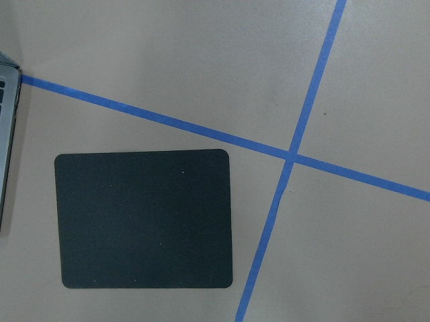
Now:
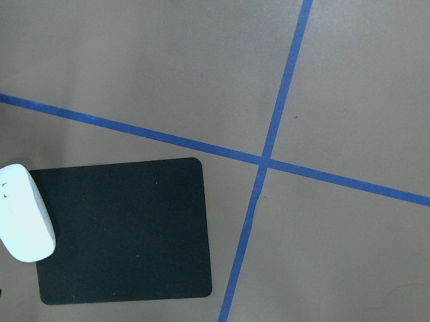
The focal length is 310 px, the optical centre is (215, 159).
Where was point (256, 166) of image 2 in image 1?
[283, 161]
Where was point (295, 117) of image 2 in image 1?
[324, 113]
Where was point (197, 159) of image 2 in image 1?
[225, 151]
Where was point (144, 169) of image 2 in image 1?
[172, 158]
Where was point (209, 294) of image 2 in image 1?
[229, 286]
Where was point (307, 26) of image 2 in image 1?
[340, 25]
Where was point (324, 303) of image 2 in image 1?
[343, 300]
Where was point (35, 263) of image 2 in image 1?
[58, 247]
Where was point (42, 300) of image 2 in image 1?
[64, 284]
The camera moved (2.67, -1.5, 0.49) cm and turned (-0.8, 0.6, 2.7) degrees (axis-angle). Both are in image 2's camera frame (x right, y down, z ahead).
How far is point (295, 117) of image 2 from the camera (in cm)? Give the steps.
In image 1: (324, 113)
Lens distortion: small
With the camera's turn undone = (324, 113) rotated by (0.8, -0.6, -2.7) degrees = (318, 104)
Parallax in x = 318 - 295 = 23 px
Pixels from centre = 318 - 215 = 103 px
Depth = (focal length × move right - pixels from centre × move ahead) / parallax = (310 × 2.67 - 103 × 0.49) / 23 = (827.7 - 50.47) / 23 = 777.23 / 23 = 33.8 cm
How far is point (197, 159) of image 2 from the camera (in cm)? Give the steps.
In image 1: (225, 151)
Lens distortion: small
With the camera's turn undone = (225, 151) rotated by (0.8, -0.6, -2.7) degrees = (221, 146)
Parallax in x = 221 - 197 = 24 px
Pixels from centre = 221 - 215 = 6 px
Depth = (focal length × move right - pixels from centre × move ahead) / parallax = (310 × 2.67 - 6 × 0.49) / 24 = (827.7 - 2.94) / 24 = 824.76 / 24 = 34.4 cm
